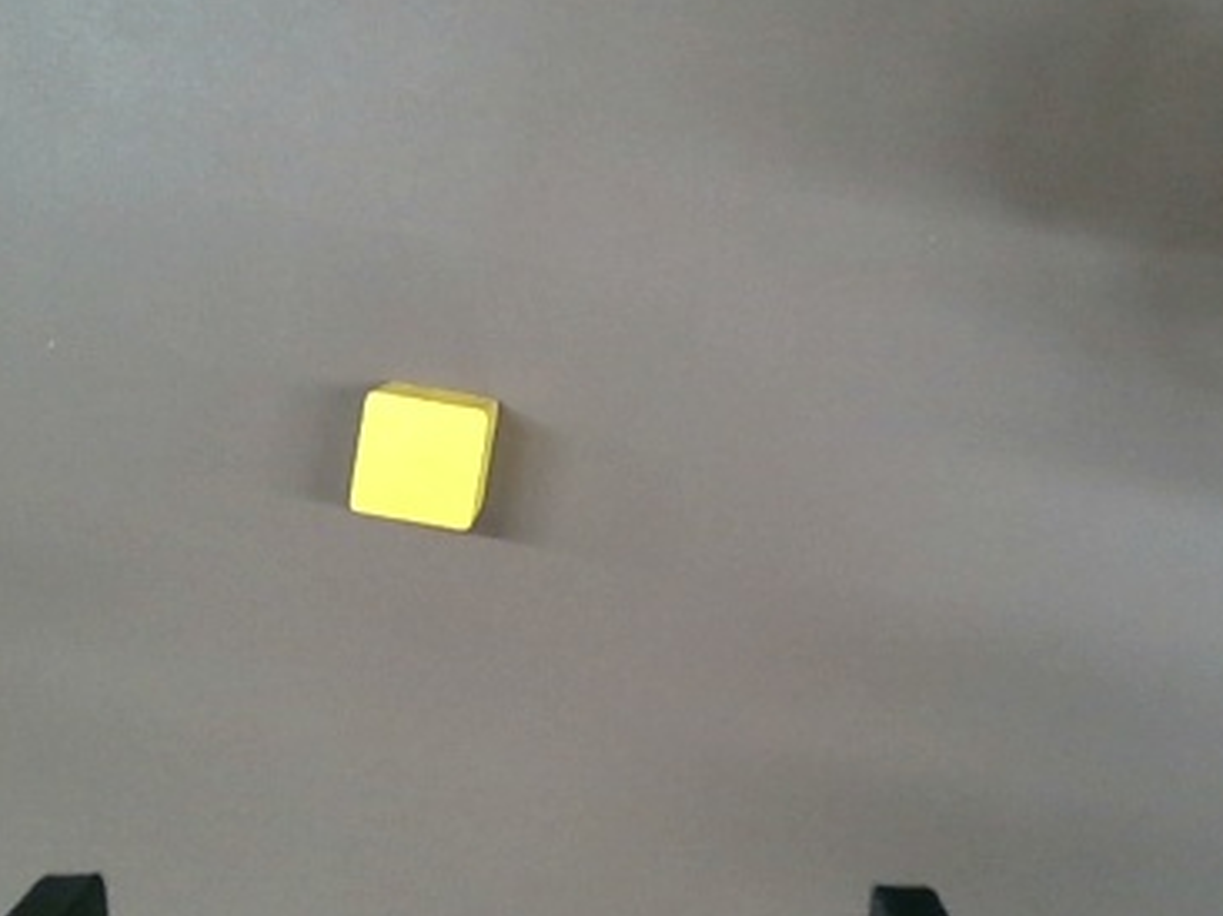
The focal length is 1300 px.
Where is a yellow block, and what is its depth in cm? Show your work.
Location: (426, 439)
Opposite edges: (357, 444), (489, 466)
Size in pixels = sqrt((489 - 357)**2 + (466 - 444)**2) = 134 px
Real size ~ 5.3 cm
Depth = focal length * real size / size in pixels = 1300 * 5.3 / 134 = 51.4 cm
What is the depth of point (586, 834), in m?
0.587
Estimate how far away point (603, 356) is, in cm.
55.7
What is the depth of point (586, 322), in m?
0.555
